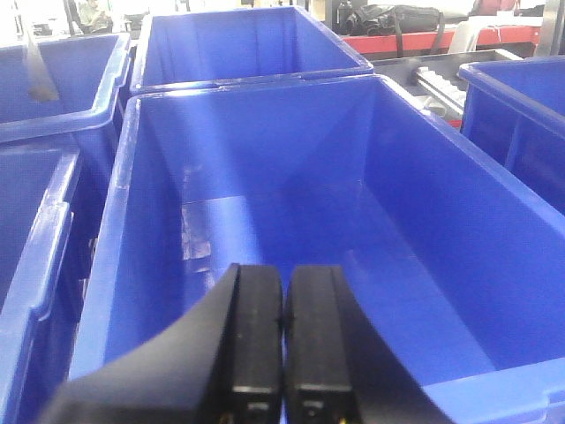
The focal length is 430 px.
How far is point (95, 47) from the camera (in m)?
0.754
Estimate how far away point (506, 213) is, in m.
0.376
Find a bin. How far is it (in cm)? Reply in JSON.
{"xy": [245, 46], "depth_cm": 102.7}
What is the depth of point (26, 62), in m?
0.703
